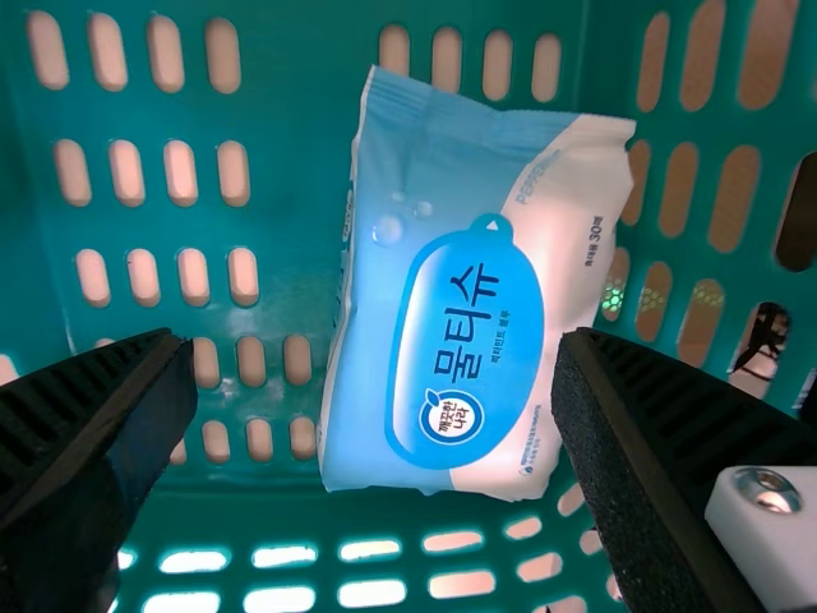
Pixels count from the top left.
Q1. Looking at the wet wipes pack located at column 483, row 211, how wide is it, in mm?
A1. 75

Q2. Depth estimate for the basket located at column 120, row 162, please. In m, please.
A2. 0.169

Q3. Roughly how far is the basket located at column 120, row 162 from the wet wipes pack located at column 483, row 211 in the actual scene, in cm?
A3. 12.5

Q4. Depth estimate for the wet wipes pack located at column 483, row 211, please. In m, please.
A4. 0.138

